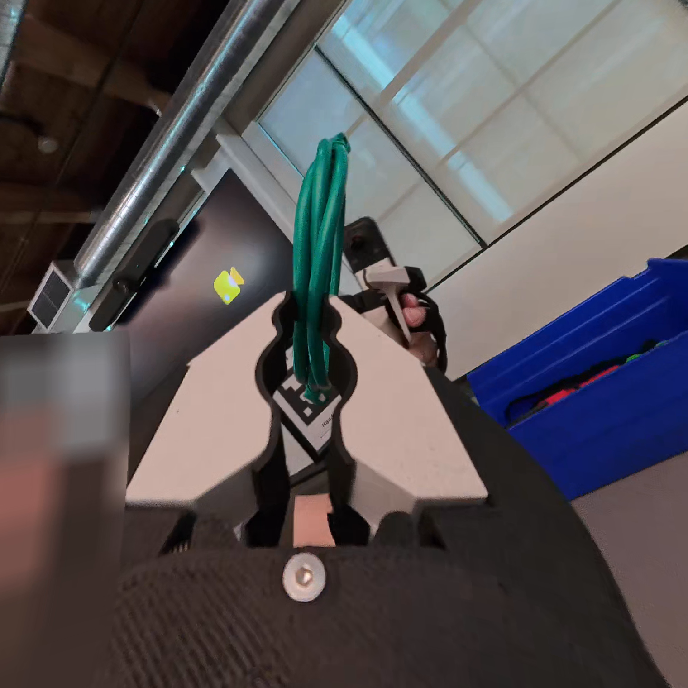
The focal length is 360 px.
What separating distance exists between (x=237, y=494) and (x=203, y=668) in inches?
1.07

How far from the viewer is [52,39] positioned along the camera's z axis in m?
1.829

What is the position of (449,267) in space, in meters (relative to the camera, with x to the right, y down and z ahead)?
(0.796, -0.608, 2.889)

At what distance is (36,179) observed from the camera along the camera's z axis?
8.741 feet

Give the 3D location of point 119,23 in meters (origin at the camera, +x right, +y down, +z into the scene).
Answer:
(-1.474, -2.104, 2.128)

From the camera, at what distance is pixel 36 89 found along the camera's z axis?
6.926ft

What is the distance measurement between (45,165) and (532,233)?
146.93 inches

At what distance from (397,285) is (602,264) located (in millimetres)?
2850

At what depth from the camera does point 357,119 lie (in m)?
2.751

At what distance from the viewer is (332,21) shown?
257.3cm

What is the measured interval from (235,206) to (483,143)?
1.936 metres

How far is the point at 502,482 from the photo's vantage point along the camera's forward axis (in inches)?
2.80

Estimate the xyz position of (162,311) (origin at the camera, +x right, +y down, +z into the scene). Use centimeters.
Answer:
(-101.2, -18.8, 191.7)

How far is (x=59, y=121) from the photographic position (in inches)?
93.77

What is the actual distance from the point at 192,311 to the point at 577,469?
1.809 meters

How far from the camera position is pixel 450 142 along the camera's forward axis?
103.57 inches

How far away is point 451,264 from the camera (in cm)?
287.3
